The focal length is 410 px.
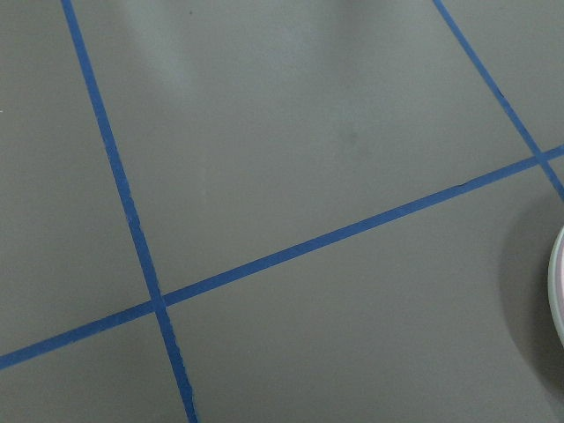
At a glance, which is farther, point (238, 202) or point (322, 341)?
point (238, 202)

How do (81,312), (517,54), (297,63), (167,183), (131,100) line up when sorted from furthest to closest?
(517,54) → (297,63) → (131,100) → (167,183) → (81,312)

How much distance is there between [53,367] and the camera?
12.52 inches

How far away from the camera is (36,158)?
37.2 centimetres

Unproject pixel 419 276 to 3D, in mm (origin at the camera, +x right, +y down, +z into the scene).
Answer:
(124, 56, 370)

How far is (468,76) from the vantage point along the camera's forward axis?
1.470ft

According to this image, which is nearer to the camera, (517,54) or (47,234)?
(47,234)

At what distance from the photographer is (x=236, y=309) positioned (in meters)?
0.345

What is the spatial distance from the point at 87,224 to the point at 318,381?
23.7 cm

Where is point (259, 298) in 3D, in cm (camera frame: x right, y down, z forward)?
(-2.0, 7.2, 35.0)

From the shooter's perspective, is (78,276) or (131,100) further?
(131,100)

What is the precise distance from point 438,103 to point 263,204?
219 millimetres

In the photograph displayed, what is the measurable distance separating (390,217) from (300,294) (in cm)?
11.3

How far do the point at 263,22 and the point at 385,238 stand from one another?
0.266 metres

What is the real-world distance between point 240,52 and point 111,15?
0.462ft

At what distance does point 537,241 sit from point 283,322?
256 mm

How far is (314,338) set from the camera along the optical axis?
343 millimetres

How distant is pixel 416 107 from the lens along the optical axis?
428 millimetres

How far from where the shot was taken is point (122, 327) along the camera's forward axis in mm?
332

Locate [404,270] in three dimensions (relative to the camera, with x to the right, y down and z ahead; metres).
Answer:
(0.110, 0.051, 0.370)

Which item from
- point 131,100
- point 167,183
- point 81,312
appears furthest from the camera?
point 131,100

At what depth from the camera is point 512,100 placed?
17.44 inches

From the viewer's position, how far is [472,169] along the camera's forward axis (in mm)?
410
